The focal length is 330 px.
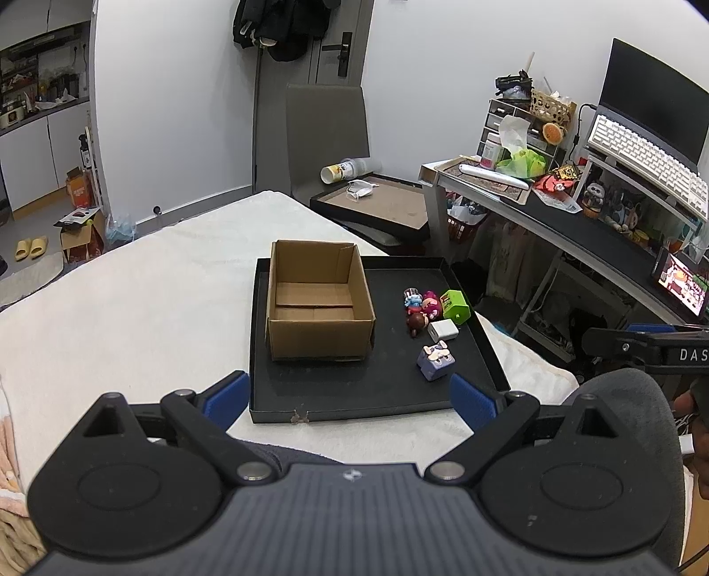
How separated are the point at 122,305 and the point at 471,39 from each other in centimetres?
117.4

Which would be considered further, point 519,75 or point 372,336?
point 519,75

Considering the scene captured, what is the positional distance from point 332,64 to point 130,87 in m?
0.924

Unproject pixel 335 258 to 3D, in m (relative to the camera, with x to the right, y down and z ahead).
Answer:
(-0.028, -0.068, 0.595)

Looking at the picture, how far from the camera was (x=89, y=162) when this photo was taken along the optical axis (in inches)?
48.86

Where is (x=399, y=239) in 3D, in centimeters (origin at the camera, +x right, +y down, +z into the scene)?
(12.6, -15.0, 84.9)

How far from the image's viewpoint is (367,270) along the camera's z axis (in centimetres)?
68.4

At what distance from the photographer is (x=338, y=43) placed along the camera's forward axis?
42.14 inches

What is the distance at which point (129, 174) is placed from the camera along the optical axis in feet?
4.161

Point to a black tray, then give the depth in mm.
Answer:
[355, 390], 472 mm

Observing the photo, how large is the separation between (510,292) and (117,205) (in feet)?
5.697

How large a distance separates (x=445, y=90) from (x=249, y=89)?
1134mm

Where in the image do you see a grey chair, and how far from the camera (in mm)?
(328, 133), 1058 mm

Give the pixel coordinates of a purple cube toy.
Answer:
(435,362)

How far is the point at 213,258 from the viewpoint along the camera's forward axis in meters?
0.675

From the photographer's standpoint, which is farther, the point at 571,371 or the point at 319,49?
the point at 319,49

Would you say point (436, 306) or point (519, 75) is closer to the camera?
point (436, 306)

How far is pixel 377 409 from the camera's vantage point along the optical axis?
0.427 metres

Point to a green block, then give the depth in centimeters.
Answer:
[457,305], 57.1 centimeters

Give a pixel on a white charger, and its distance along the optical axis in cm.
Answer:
[443, 330], 55.9 cm

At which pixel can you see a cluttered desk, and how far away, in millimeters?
(576, 231), 523 millimeters

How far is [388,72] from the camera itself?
1.010m

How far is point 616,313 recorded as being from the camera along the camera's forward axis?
75.2 cm
